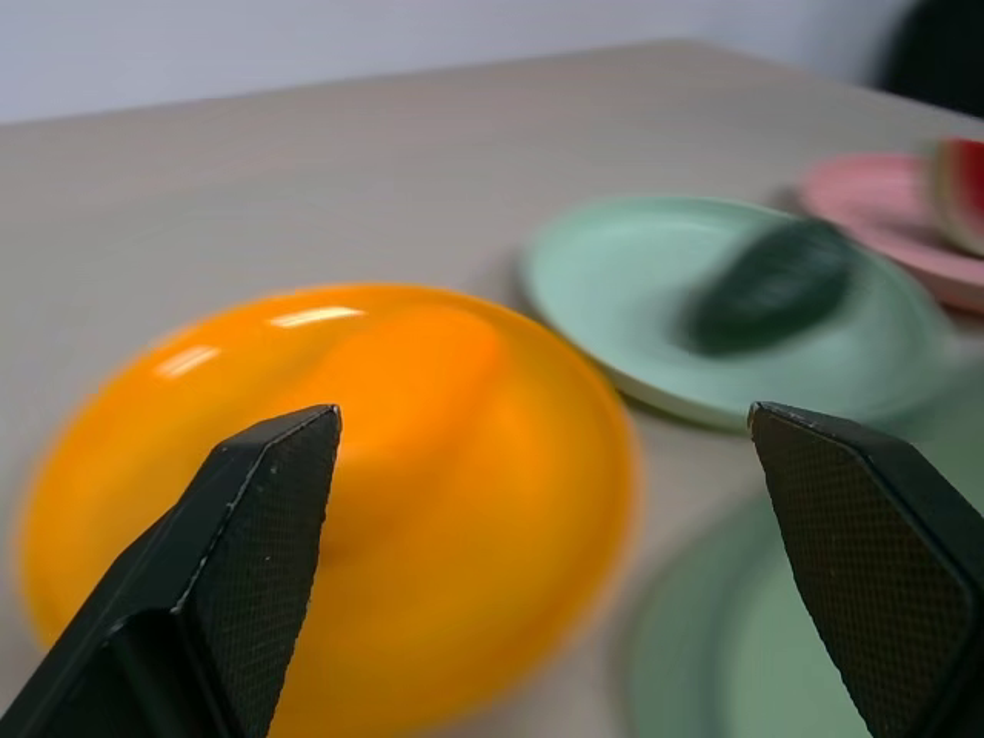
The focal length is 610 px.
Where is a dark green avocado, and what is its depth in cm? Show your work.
Position in the image: (791, 277)
Endpoints: (689, 335), (853, 244)
Size in pixels = √((853 - 689)² + (335 - 244)²) = 188 px
True size ≈ 8.4 cm
Distance from the camera = focal length · true size / size in pixels = 610 · 8.4 / 188 = 27.3 cm
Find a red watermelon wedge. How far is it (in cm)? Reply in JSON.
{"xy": [958, 162], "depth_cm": 31.0}
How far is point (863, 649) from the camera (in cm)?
7.2
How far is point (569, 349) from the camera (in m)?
0.244
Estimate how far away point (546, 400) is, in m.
0.239
